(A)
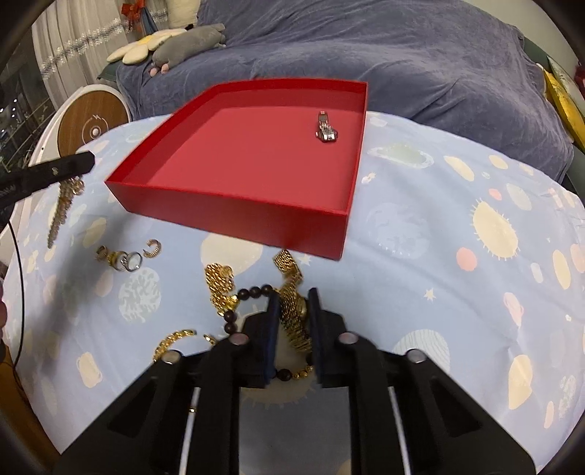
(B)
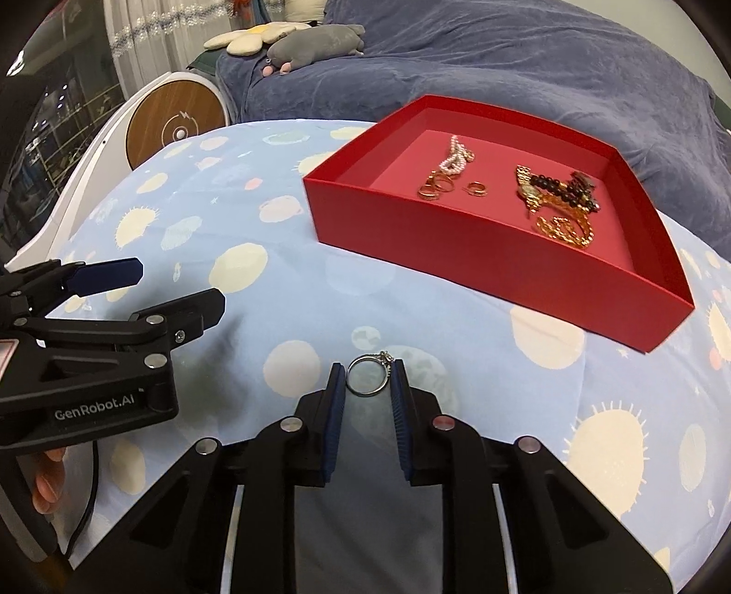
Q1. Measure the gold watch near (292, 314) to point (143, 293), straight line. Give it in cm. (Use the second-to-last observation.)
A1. The vector from the gold watch near (292, 314) to point (143, 293) has a length of 12.4 cm.

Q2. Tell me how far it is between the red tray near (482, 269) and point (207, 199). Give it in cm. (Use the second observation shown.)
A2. Point (207, 199) lies at a distance from the red tray near (482, 269) of about 26.4 cm.

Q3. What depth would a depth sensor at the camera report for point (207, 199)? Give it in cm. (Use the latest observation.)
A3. The z-distance from the camera to point (207, 199) is 25.0 cm.

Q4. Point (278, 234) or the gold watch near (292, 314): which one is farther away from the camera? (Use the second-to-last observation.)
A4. Of the pair point (278, 234) and the gold watch near (292, 314), the one farther out is point (278, 234).

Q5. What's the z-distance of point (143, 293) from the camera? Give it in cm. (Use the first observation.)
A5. From the lens, point (143, 293) is about 15.1 cm away.

